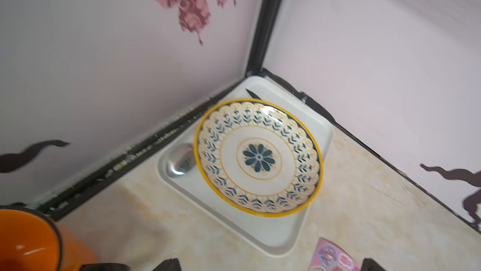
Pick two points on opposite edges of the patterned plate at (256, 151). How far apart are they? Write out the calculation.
Actual span ≈ 19.3 cm
Edge pixels: (198, 127), (318, 187)
Span in the image = √((318 − 198)² + (187 − 127)²) = 134 px
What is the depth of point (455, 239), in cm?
37.5
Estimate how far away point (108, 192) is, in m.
0.228
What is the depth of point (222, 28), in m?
0.351
